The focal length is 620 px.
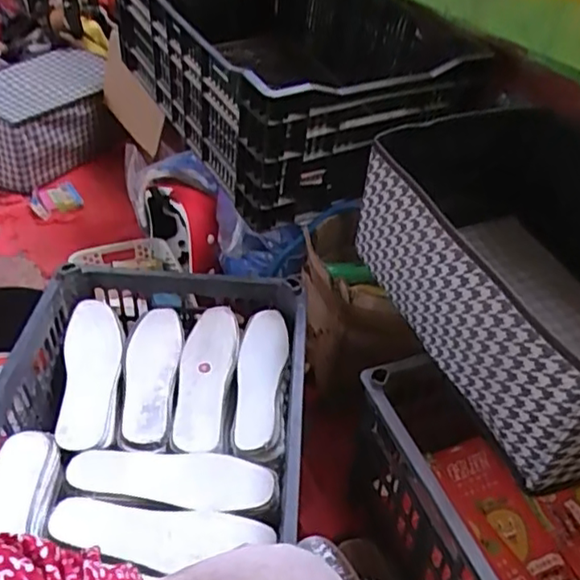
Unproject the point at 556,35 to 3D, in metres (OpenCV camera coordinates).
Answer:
(0.395, -0.377, 0.918)

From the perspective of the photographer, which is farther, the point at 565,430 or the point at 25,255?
the point at 25,255

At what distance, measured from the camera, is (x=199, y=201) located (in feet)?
3.912

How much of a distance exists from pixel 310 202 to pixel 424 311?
0.297 m

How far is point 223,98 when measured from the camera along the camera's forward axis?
989mm

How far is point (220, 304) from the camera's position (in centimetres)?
89.3

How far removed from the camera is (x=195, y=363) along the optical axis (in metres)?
0.828

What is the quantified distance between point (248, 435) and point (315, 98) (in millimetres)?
432

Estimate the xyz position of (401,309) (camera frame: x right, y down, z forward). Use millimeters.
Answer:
(141, 24, 778)

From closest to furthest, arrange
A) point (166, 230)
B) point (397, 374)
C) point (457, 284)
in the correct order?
point (457, 284) → point (397, 374) → point (166, 230)

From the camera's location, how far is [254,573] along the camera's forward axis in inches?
13.48

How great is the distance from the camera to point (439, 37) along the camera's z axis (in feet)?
3.408

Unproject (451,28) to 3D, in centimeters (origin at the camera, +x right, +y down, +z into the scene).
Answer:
(26.7, -43.2, 102.5)

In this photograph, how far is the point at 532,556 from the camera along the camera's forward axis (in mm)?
772

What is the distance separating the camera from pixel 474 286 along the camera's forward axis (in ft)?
2.043

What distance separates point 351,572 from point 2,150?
1.354 meters

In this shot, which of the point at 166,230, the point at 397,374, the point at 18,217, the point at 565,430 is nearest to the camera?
the point at 565,430

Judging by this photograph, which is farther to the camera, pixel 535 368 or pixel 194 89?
pixel 194 89

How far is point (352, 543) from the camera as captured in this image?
0.820 metres

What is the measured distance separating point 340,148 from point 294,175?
8.1cm

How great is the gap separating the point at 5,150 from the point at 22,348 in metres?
1.015

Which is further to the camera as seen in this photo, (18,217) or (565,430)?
(18,217)

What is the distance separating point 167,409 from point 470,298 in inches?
15.33
